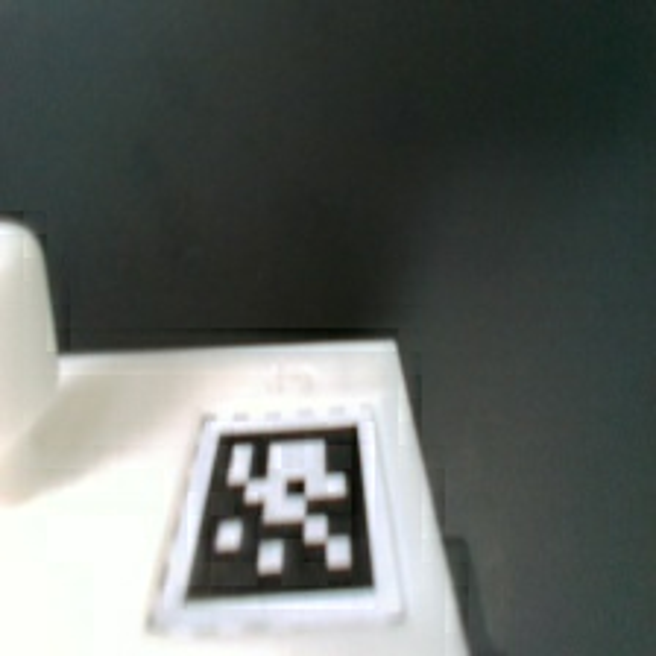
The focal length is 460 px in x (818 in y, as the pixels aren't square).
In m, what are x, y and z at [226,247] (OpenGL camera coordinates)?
(-0.024, 0.010, -0.104)

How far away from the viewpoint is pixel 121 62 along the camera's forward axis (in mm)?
97

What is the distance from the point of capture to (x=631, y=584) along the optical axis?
123 millimetres

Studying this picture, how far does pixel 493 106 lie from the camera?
101mm

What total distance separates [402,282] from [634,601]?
0.267ft

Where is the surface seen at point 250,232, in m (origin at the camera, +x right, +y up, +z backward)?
(-0.018, 0.011, -0.104)

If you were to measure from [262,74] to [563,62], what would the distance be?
0.211ft

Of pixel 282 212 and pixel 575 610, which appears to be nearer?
pixel 282 212

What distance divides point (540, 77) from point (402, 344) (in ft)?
0.144

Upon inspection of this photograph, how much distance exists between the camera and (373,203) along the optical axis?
0.340 ft

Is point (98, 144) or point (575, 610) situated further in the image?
point (575, 610)

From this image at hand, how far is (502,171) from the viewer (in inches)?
4.06

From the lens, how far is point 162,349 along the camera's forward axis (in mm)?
108

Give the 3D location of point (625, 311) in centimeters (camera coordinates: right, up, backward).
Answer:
(6.9, 0.1, -10.9)

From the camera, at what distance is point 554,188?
0.341 feet

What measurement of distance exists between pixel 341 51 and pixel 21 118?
0.224ft

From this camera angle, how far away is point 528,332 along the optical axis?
0.360 feet

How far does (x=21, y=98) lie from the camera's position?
0.320 feet

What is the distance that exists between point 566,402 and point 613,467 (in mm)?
17

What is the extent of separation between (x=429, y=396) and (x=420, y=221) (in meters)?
0.025

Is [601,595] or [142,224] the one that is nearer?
[142,224]
